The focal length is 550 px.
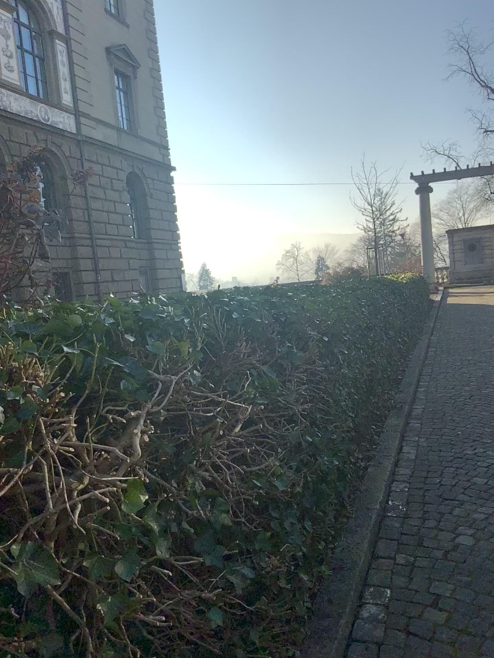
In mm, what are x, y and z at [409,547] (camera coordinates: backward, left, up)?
(-2988, -893, -1235)

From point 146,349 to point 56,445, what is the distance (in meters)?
0.49

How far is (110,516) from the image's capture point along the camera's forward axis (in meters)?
1.34

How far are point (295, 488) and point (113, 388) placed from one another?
120 cm

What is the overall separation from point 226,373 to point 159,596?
921 mm

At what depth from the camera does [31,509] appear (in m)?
1.16

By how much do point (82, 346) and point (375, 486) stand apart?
119 inches

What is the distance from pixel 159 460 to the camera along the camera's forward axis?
5.11 ft

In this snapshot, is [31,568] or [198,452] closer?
[31,568]

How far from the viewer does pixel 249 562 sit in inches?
73.0

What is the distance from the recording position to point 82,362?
1.32 metres

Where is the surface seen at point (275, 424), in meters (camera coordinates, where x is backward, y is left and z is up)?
(-2.34, -0.13, -0.44)

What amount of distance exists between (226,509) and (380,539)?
167cm

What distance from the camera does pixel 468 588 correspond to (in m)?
2.58

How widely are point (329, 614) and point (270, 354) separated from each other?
1.15 meters

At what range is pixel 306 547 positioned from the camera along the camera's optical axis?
2.43m

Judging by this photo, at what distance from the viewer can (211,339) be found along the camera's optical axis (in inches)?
83.6

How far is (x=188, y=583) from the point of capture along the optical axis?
150 centimetres

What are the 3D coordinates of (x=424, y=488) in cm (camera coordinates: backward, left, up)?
(-373, -122, -114)
